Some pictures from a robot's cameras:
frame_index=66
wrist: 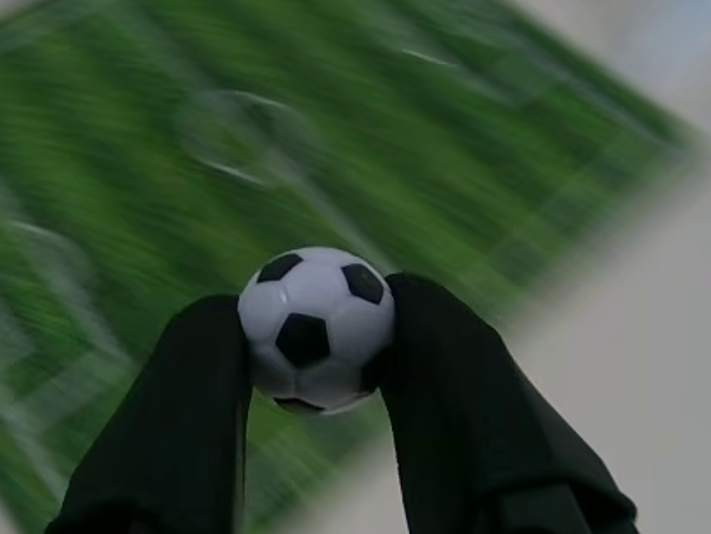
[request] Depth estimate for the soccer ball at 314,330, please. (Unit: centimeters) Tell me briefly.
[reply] About 8.6 cm from the camera.
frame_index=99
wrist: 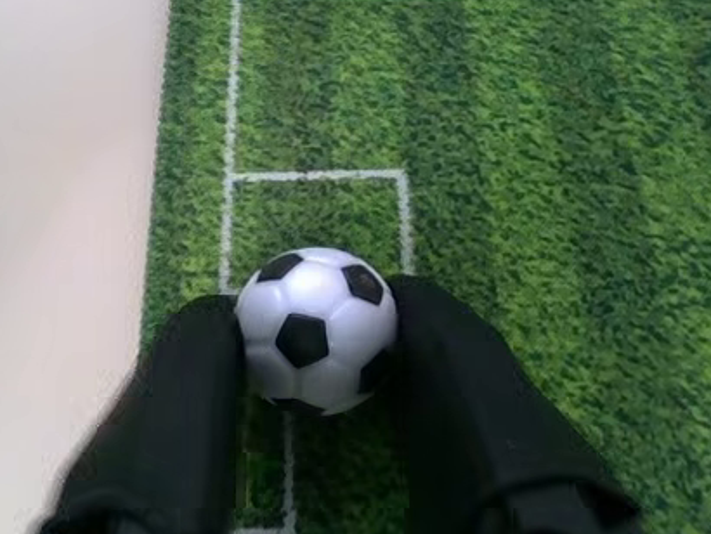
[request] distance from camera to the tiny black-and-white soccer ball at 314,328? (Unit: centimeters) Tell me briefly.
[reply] Somewhere near 8.3 cm.
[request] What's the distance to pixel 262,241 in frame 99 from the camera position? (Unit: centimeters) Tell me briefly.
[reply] The camera is 10.9 cm from pixel 262,241 in frame 99.
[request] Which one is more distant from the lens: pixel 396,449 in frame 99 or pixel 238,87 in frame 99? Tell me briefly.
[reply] pixel 238,87 in frame 99
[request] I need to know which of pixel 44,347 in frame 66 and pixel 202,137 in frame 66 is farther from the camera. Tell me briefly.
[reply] Pixel 202,137 in frame 66 sits farther back.
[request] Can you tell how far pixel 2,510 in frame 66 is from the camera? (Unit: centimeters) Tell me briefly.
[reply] Estimated at 14.9 cm.
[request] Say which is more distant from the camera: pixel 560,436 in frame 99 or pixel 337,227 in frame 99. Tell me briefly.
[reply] Pixel 337,227 in frame 99 is deeper.
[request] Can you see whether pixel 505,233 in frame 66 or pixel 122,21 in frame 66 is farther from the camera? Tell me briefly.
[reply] I'd go with pixel 122,21 in frame 66.
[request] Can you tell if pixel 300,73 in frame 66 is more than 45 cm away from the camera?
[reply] no
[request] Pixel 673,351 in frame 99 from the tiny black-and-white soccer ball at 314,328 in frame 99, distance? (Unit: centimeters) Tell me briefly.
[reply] They're about 5.6 cm apart.
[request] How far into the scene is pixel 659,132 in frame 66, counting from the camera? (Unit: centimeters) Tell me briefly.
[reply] 23.1 cm.
